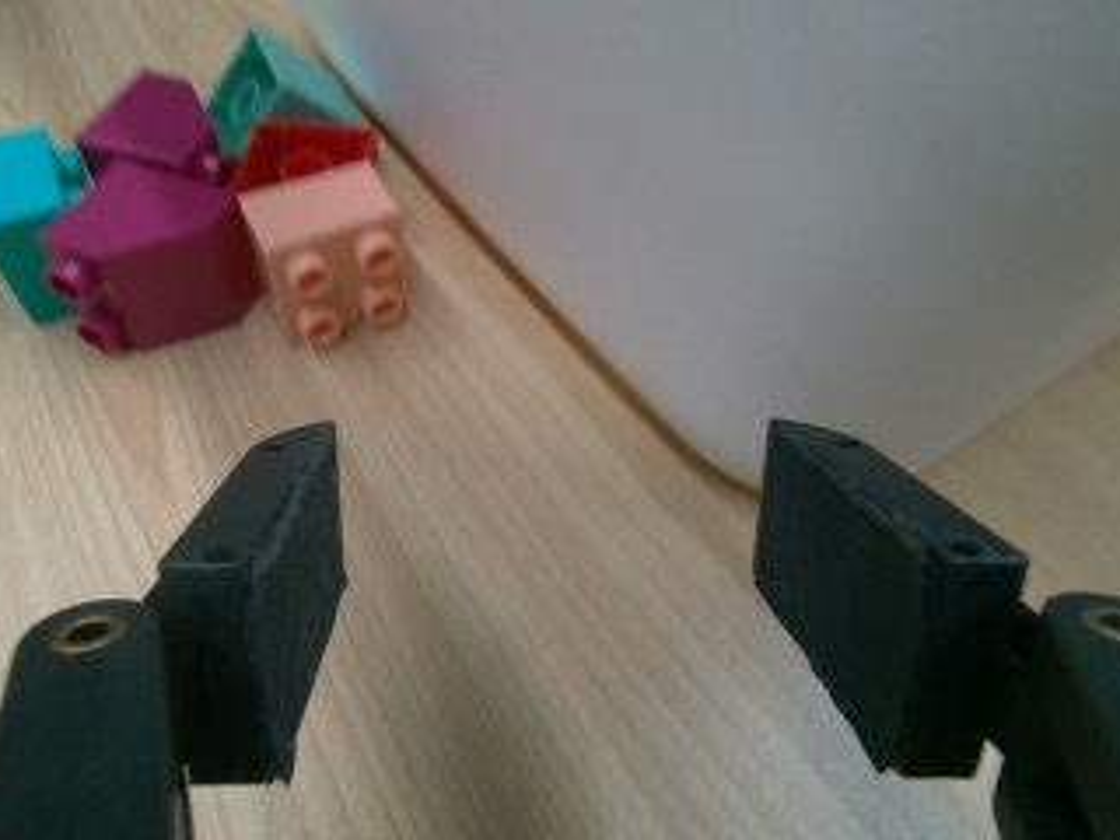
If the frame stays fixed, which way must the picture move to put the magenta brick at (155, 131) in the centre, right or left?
right
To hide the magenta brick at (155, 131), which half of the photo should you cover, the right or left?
left
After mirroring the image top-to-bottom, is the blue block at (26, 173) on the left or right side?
left
